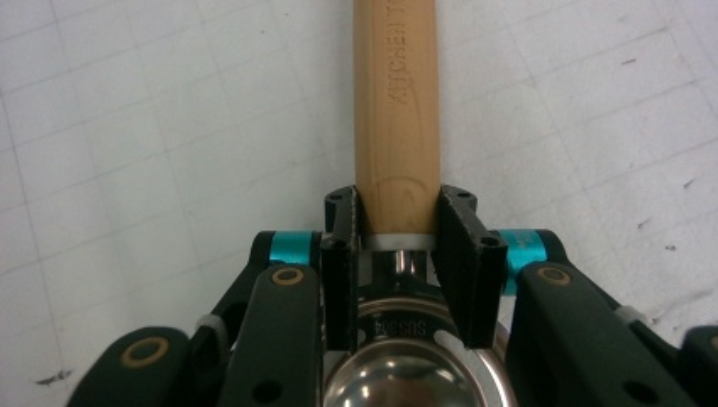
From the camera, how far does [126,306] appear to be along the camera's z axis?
0.111 metres

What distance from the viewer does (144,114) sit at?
120mm

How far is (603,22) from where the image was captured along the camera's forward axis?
0.120 m

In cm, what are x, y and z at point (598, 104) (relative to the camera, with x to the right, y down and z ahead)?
(7.6, -3.1, 11.6)

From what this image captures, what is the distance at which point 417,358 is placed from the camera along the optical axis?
8.1 centimetres

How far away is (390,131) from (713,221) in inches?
4.13

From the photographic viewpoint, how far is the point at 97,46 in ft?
0.408

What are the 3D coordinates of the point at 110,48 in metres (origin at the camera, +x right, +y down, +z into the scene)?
(-0.084, -0.053, 0.124)

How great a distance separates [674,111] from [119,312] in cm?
18.3

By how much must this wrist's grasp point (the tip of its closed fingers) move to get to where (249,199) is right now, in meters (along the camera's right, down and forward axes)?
(-0.043, -0.008, 0.002)

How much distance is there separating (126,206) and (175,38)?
0.058 meters

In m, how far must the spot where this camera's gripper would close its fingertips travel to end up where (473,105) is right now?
0.047

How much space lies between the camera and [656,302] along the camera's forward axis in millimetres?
106

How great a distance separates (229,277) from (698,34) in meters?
0.167

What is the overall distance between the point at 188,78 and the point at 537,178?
0.383 feet

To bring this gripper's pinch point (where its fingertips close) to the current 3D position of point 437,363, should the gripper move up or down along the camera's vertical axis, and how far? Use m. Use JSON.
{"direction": "down", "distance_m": 0.029}

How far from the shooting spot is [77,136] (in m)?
0.120

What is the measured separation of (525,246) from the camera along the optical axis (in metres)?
0.074

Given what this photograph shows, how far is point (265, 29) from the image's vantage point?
0.404ft

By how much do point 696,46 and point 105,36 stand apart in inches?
7.68

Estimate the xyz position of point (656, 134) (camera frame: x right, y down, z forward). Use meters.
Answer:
(0.093, -0.021, 0.114)

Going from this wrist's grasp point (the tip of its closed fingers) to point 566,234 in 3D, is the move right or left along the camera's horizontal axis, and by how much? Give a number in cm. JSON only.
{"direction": "right", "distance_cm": 5.4}
